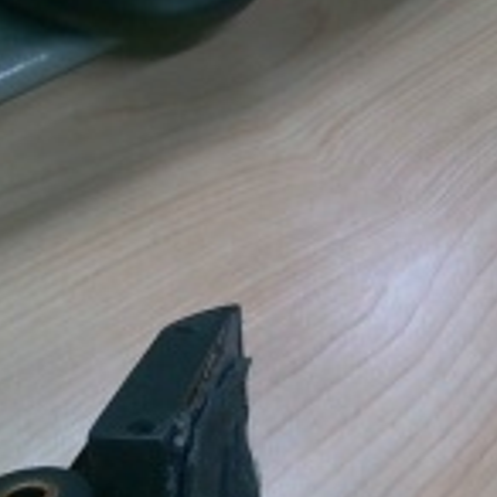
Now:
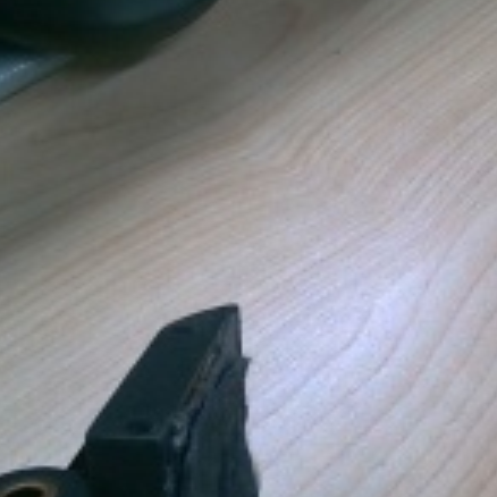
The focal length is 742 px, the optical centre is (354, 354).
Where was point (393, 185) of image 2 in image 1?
[409, 177]
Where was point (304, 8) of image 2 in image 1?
[331, 14]
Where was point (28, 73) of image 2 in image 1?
[80, 53]
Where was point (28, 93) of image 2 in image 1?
[79, 72]
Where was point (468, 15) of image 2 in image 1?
[482, 29]
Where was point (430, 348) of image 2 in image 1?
[439, 325]
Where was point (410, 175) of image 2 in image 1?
[425, 169]
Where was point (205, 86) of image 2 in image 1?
[238, 78]
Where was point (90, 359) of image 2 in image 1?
[125, 314]
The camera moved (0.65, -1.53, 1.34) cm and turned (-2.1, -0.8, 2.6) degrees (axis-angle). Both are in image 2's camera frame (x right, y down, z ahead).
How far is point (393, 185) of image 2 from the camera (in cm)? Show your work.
Same point in image 1: (409, 177)
Lens distortion: small
Without the rotation = (409, 177) rotated by (2.1, 0.8, -2.6) degrees = (411, 145)
Shift in y = 145 − 185 = -40 px
Pixels from centre = 145 − 354 = -209 px
Depth = (focal length × move down − pixels from centre × move ahead) ÷ shift = (742 × (-1.53) − (-209) × 1.34) ÷ (-40) = (-1135.26 − (-280.06)) ÷ (-40) = -855.2 ÷ (-40) = 21.4 cm
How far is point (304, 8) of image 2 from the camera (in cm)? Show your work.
Same point in image 1: (331, 14)
Lens distortion: small
Without the rotation = (331, 14) rotated by (2.1, 0.8, -2.6) degrees = (325, -18)
Shift in y = -18 − 8 = -26 px
Pixels from centre = -18 − 354 = -372 px
Depth = (focal length × move down − pixels from centre × move ahead) ÷ shift = (742 × (-1.53) − (-372) × 1.34) ÷ (-26) = (-1135.26 − (-498.48)) ÷ (-26) = -636.78 ÷ (-26) = 24.5 cm
